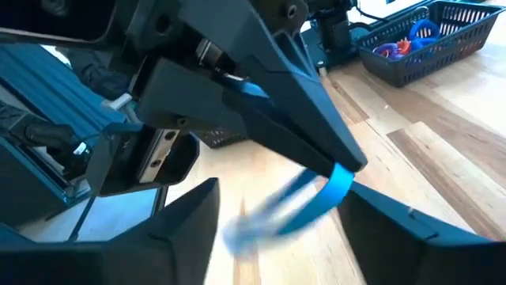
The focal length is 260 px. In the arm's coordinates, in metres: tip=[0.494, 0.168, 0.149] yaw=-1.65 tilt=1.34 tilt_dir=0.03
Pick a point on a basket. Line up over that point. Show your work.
Basket: pixel (468, 28)
Going straight down, the gripper lands at: (283, 185)
Error right in the picture ≈ 0.236 m
Error up in the picture ≈ 0.271 m
Picture right, in the arm's axes = (cos(yaw), sin(yaw)) = (cos(-1.65), sin(-1.65)) = (-0.079, -0.997)
Picture up, in the arm's axes = (-sin(yaw), cos(yaw)) = (0.997, -0.079)
Move = error right × picture right + error up × picture up = 0.236 × (-0.079, -0.997) + 0.271 × (0.997, -0.079) = (0.252, -0.257) m
New position = tip + move = (0.494, 0.168) + (0.252, -0.257) = (0.746, -0.089) m
Distance to move = √(0.252² + (-0.257)²) = 0.360 m
Lined up before moving (within 0.02 m)? 0.360 ≥ 0.02, so no
